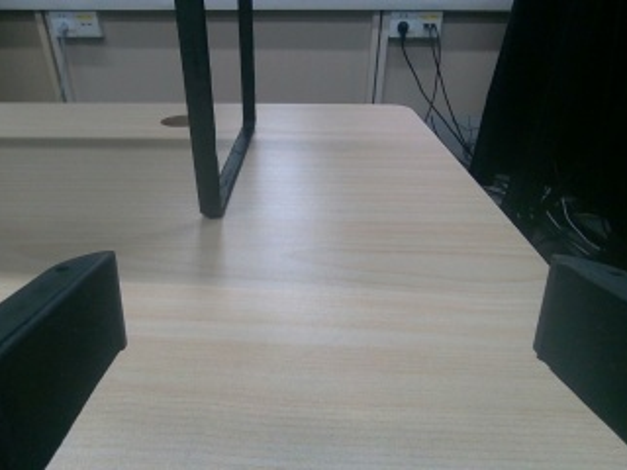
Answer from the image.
[request] What's the camera depth reading for the surface at <408, 371>? Use a full sentence.
[reply] The depth of the surface at <408, 371> is 17.0 cm.
[request] Is the surface at <473, 392> farther from the camera than the surface at <496, 30>, or is it the other way around? Use a full sentence.
[reply] Ranking the surface at <473, 392> and the surface at <496, 30> by depth, the farther comes out as the surface at <496, 30>.
[request] Estimate depth: the surface at <328, 32>. Use a full sentence.
[reply] The depth of the surface at <328, 32> is 152.8 cm.
[request] Say the depth of the surface at <416, 145>. Use a full sentence.
[reply] The surface at <416, 145> lies at roughly 41.8 cm from the camera.
